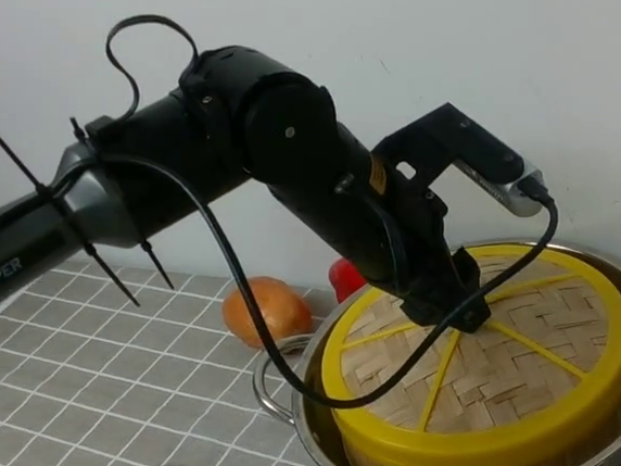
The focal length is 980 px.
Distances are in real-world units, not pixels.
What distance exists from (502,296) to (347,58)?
224mm

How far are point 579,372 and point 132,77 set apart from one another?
49.2cm

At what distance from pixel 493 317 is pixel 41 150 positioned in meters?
0.576

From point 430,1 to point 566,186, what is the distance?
0.175 m

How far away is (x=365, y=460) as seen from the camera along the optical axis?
0.662 meters

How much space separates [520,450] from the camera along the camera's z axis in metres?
0.602

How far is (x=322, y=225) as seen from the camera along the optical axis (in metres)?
0.552

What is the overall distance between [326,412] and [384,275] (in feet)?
0.573

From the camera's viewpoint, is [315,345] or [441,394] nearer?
[441,394]

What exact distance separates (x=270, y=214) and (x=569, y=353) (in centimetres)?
38.6

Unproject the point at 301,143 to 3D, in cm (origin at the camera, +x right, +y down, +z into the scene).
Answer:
(-0.5, -4.6, 51.7)

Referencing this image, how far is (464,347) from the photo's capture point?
26.63 inches

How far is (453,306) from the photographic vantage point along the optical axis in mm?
620

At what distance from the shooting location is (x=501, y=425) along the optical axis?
613 mm

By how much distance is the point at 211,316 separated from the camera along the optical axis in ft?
3.208

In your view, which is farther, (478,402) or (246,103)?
(478,402)

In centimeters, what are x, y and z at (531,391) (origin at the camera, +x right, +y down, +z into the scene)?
(14.3, 10.3, 62.6)

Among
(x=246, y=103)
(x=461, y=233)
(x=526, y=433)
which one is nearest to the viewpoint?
(x=246, y=103)

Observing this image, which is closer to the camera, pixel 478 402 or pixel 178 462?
pixel 478 402

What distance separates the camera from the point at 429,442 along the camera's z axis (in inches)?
24.44

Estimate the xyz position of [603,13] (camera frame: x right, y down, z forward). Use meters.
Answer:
(0.193, -0.145, 0.644)

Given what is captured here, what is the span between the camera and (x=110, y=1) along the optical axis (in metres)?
0.870

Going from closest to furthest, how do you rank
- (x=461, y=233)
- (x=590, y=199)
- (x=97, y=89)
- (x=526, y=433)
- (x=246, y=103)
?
(x=246, y=103) → (x=526, y=433) → (x=590, y=199) → (x=461, y=233) → (x=97, y=89)
